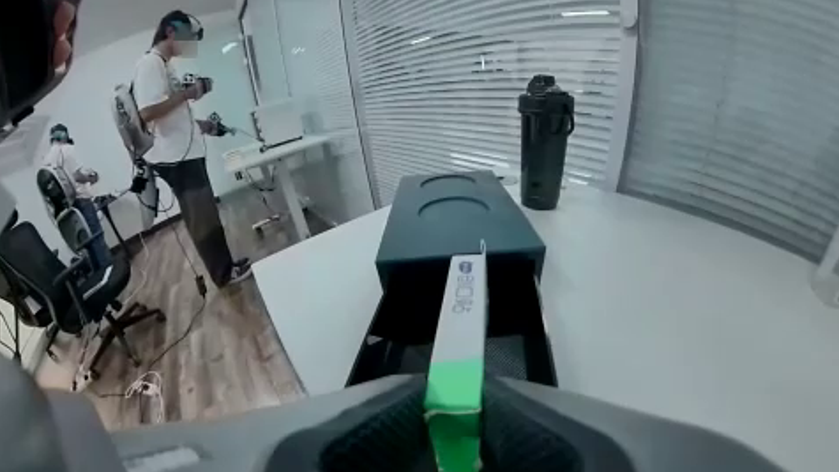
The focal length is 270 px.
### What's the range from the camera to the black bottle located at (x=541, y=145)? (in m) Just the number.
0.384

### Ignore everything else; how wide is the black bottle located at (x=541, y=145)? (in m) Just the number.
0.069

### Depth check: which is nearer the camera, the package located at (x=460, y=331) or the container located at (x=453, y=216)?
package

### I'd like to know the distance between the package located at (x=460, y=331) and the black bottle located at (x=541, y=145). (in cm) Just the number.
35.7

